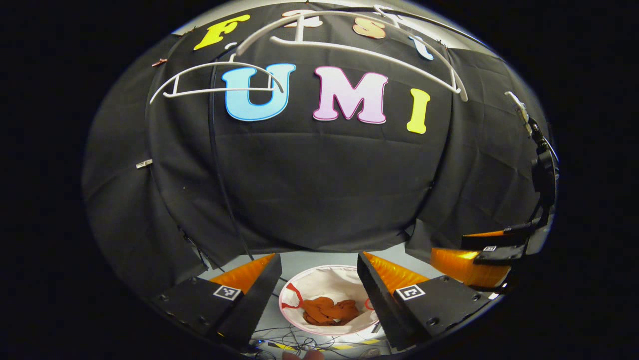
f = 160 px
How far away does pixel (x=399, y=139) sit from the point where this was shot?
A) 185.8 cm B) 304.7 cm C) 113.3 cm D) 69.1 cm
D)
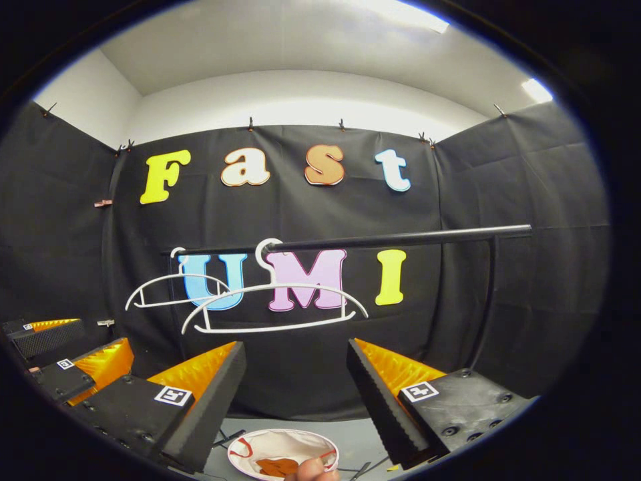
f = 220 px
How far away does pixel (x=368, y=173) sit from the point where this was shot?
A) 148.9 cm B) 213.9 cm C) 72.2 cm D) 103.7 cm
D)
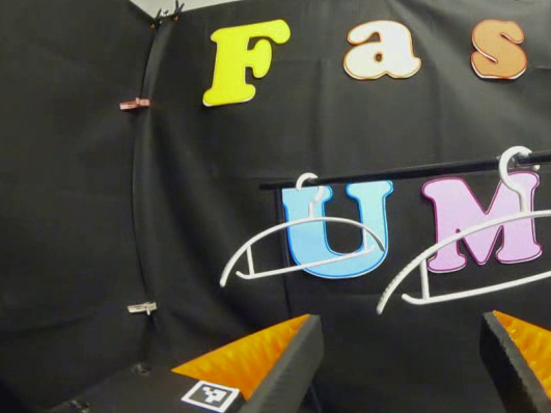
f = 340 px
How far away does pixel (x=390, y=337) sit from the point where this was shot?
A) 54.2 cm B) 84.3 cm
B)
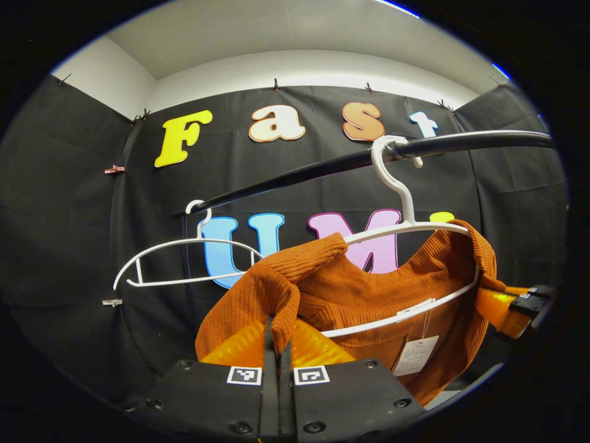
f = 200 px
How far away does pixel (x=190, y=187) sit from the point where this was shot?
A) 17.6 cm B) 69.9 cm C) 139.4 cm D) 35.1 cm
B)
